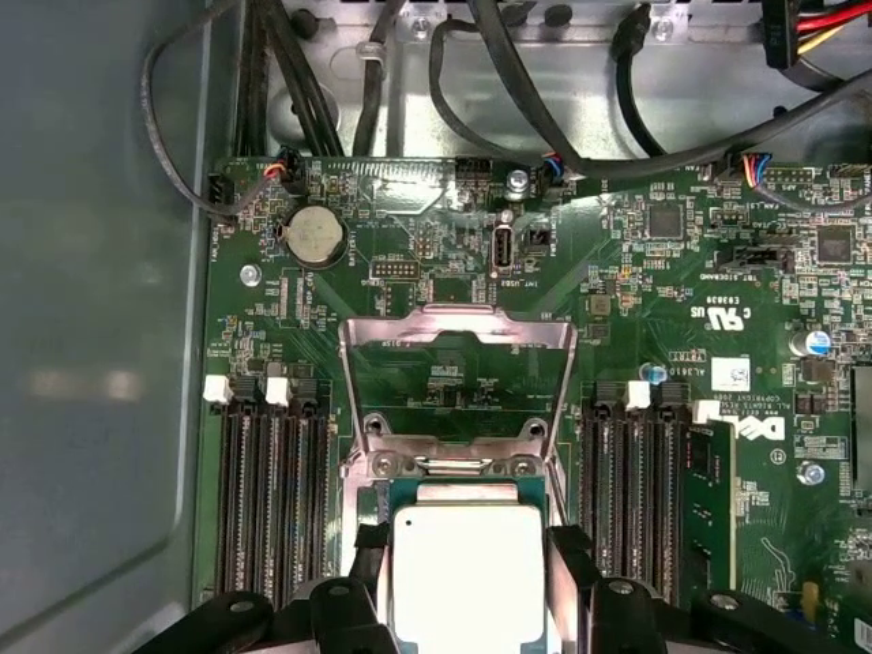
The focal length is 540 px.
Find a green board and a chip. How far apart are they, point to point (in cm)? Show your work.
Green board: at (679, 273), depth ≈ 18.7 cm
Chip: at (834, 237), depth ≈ 18.5 cm
Offset across the image ≈ 5.5 cm
Depth offset = 18.7 − 18.5 = 0.2 cm
Total distance = √(offset across the image² + depth offset²) = √(5.5² + 0.2²) = 5.5 cm
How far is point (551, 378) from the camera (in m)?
0.19
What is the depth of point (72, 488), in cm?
13.2
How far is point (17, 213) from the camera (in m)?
0.11
